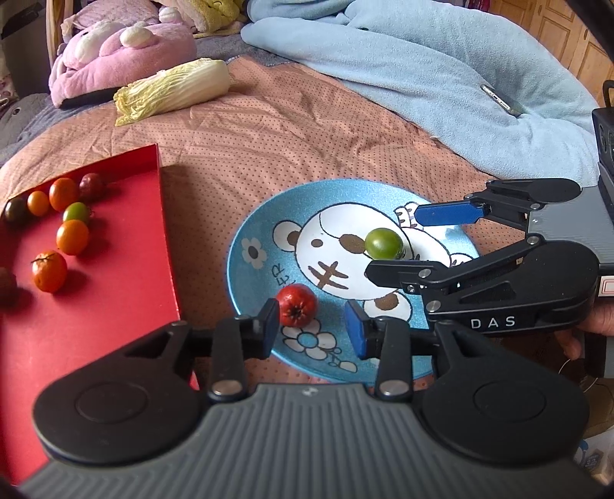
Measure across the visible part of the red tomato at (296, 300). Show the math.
Real size ≈ 3.0 cm
Edges: (294, 284), (301, 327)
Apparent size = √((301 − 294)² + (327 − 284)²) = 44 px
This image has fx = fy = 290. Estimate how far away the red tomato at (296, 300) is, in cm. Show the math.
Depth = focal length × real size / apparent size = 290 × 3.0 / 44 = 19.8 cm
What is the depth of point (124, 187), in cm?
28.0
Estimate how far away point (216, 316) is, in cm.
19.7
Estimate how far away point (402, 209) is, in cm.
27.6
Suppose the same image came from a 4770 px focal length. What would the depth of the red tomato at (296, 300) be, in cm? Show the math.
Depth = focal length × real size / apparent size = 4770 × 3.0 / 44 = 325.2 cm
